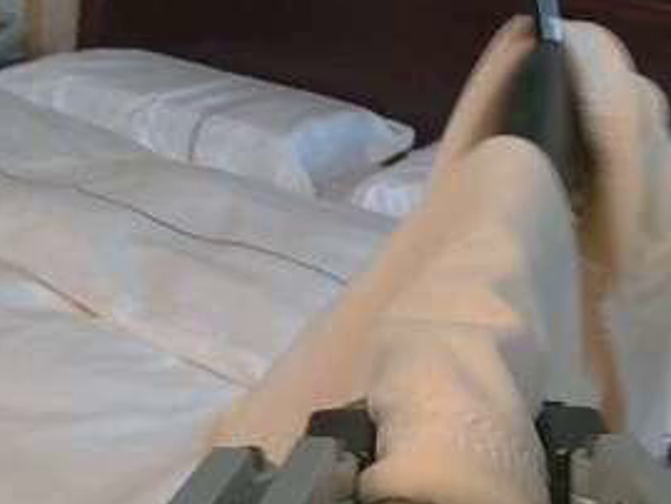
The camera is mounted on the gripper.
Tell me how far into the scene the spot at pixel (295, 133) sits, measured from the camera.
184.0 cm
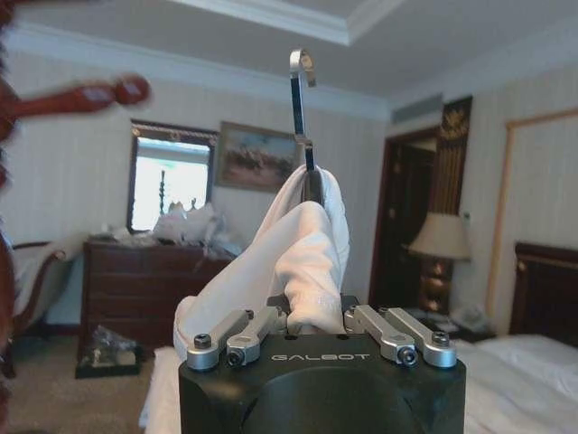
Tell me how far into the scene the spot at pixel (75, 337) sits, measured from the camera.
304.0 cm
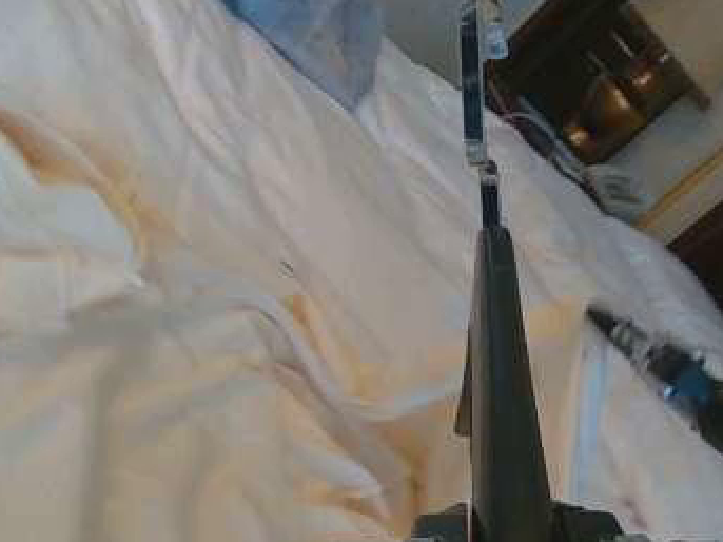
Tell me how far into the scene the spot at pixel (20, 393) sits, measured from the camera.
44.1 cm
